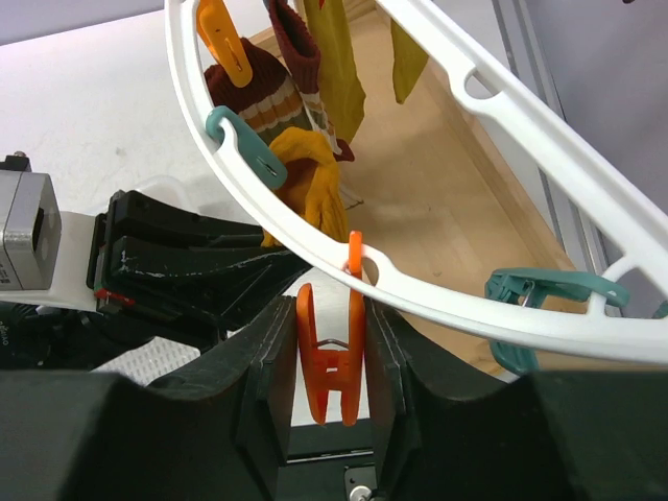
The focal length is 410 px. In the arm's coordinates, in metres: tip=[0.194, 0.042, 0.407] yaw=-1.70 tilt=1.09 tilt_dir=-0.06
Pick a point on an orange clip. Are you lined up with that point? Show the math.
Orange clip: pixel (332, 360)
Where the gripper would land if it went straight down: (370, 328)
Offset right in the picture ≈ 0.005 m (measured in the arm's xy plane; from this camera angle, the point appears left of the landing spot)
Offset up in the picture ≈ -0.021 m
Picture right, in the arm's axes = (cos(yaw), sin(yaw)) = (cos(-1.70), sin(-1.70)) = (-0.129, -0.992)
Picture up, in the arm's axes = (-sin(yaw), cos(yaw)) = (0.992, -0.129)
Move = offset right · picture right + offset up · picture up = 0.005 · (-0.129, -0.992) + (-0.021) · (0.992, -0.129) = (-0.021, -0.002) m
Target = tip + move = (0.194, 0.042) + (-0.021, -0.002) = (0.173, 0.040) m
Length of the move = √((-0.021)² + (-0.002)²) = 0.021 m
Lined up (within 0.02 m)? 0.021 ≥ 0.02, so no
